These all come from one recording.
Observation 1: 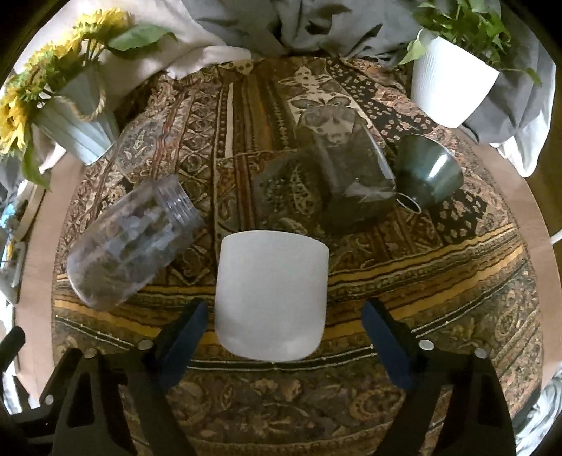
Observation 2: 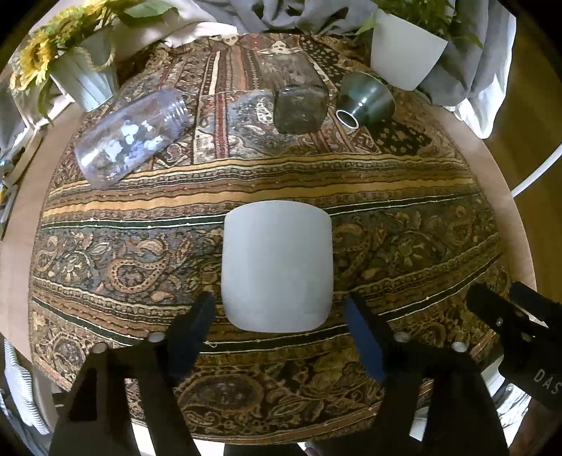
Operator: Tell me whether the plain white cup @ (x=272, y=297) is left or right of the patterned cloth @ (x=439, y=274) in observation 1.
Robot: Left
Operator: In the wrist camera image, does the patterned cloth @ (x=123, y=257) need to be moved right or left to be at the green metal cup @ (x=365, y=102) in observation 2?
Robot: Right
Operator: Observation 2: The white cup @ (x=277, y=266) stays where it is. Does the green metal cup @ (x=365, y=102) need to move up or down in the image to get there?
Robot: Down
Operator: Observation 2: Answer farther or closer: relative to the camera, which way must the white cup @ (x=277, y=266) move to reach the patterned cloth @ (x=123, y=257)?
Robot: Farther
